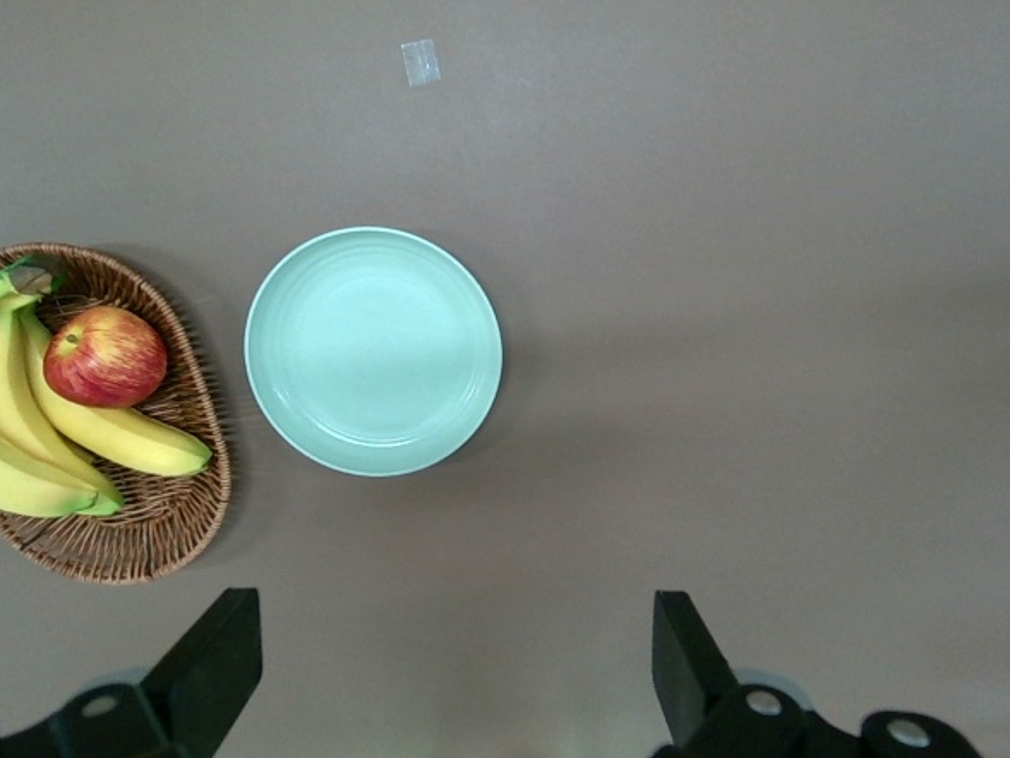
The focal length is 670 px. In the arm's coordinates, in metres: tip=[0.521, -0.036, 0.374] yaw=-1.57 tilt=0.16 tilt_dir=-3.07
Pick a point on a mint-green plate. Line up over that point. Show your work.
Mint-green plate: pixel (371, 336)
Where the gripper would land: (482, 320)
Gap right in the picture ≈ -0.089 m
Gap up in the picture ≈ -0.014 m
Picture right, in the arm's axes = (cos(yaw), sin(yaw)) = (cos(-1.57), sin(-1.57)) = (0.001, -1.000)
Picture up, in the arm's axes = (-sin(yaw), cos(yaw)) = (1.000, 0.001)
Move = gap right × picture right + gap up × picture up = -0.089 × (0.001, -1.000) + (-0.014) × (1.000, 0.001) = (-0.014, 0.089) m
Target = tip + move = (0.521, -0.036) + (-0.014, 0.089) = (0.507, 0.053) m
Distance to move = √((-0.014)² + 0.089²) = 0.090 m
Lined up before the move (within 0.02 m)? 0.090 ≥ 0.02, so no
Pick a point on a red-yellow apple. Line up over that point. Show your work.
Red-yellow apple: pixel (108, 355)
Where the gripper would land: (482, 320)
Gap right in the picture ≈ -0.259 m
Gap up in the picture ≈ -0.009 m
Picture right, in the arm's axes = (cos(yaw), sin(yaw)) = (cos(-1.57), sin(-1.57)) = (0.001, -1.000)
Picture up, in the arm's axes = (-sin(yaw), cos(yaw)) = (1.000, 0.001)
Move = gap right × picture right + gap up × picture up = -0.259 × (0.001, -1.000) + (-0.009) × (1.000, 0.001) = (-0.009, 0.259) m
Target = tip + move = (0.521, -0.036) + (-0.009, 0.259) = (0.512, 0.223) m
Distance to move = √((-0.009)² + 0.259²) = 0.259 m
Lined up before the move (within 0.02 m)? 0.259 ≥ 0.02, so no
